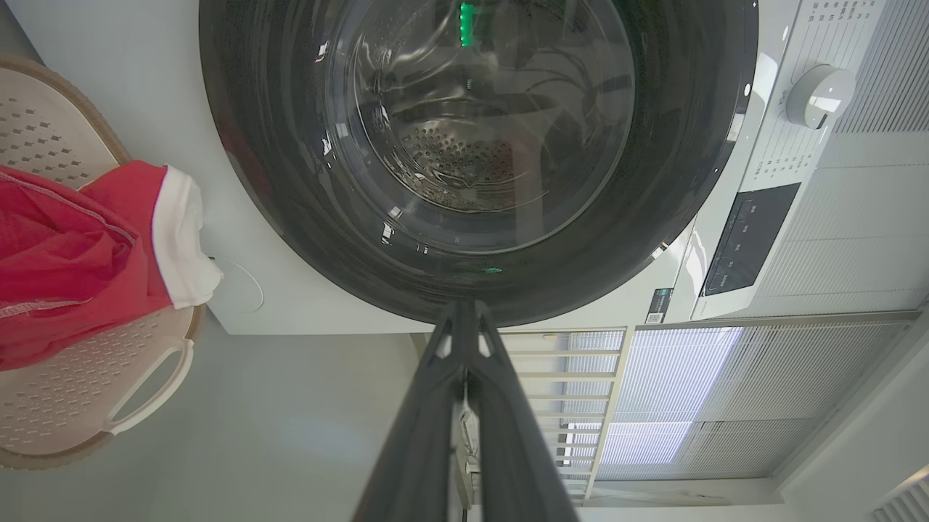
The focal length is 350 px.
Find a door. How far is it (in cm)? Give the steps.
Location: (290, 217)
Edges: (235, 163), (725, 163)
Span in pixels = 725 - 235 = 490 px
Real span: about 43.8 cm
Depth = focal length * real span / span in pixels = 350 * 43.8 / 490 = 31.3 cm
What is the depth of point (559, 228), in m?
0.373
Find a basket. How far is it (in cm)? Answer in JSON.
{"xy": [88, 355], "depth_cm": 31.7}
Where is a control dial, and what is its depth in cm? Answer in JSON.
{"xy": [813, 95], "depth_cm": 29.3}
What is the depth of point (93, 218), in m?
0.247
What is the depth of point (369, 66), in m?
0.329
